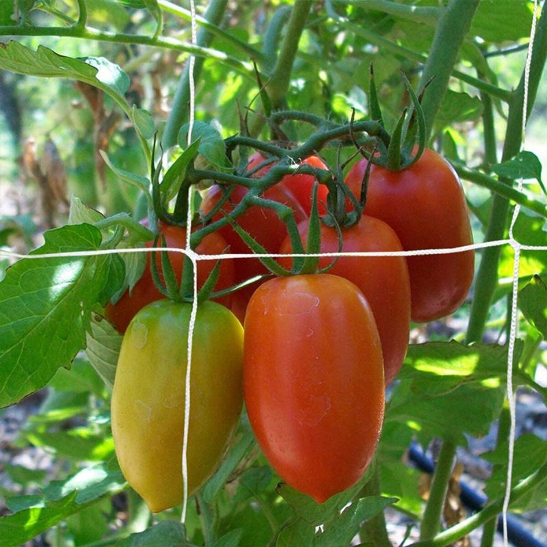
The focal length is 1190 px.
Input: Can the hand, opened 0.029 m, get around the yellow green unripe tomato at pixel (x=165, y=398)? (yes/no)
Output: No.
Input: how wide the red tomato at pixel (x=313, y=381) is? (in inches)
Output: 2 in.
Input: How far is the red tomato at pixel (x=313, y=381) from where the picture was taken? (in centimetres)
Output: 39 cm.
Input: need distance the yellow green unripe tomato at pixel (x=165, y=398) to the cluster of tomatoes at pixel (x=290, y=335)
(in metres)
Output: 0.05 m.
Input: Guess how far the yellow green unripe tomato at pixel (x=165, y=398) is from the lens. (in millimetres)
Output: 400 mm.
